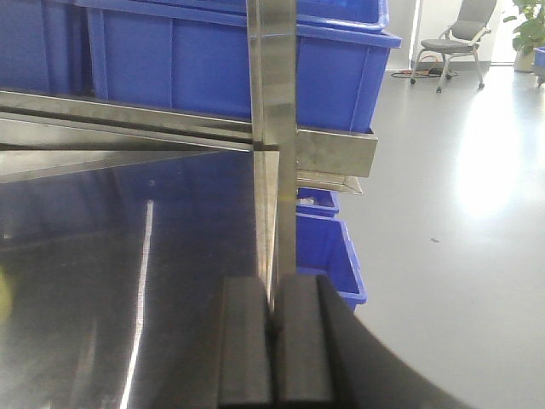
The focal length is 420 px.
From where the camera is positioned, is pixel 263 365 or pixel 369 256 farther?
pixel 369 256

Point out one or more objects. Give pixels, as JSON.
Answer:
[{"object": "chair", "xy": [456, 42]}]

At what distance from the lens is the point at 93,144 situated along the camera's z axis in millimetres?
626

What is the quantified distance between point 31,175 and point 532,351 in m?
1.553

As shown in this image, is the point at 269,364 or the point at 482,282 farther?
the point at 482,282

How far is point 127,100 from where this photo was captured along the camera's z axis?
0.668 metres

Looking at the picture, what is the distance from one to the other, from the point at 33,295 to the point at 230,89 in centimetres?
43.1

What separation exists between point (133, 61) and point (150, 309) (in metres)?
0.460

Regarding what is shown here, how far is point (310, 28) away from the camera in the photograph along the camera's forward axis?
1.992 feet

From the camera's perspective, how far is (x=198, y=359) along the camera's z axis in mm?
82

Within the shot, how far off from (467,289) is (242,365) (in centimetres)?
184.0

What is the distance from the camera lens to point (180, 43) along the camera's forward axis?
62.8 cm

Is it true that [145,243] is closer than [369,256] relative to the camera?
Yes

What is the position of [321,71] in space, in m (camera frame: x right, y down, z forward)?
(0.075, -0.181, 0.643)

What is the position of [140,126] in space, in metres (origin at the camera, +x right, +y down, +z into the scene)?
(-0.204, -0.099, 0.656)

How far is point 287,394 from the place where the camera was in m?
0.076

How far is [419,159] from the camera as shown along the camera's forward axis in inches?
117.57

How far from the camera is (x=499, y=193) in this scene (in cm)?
245.5
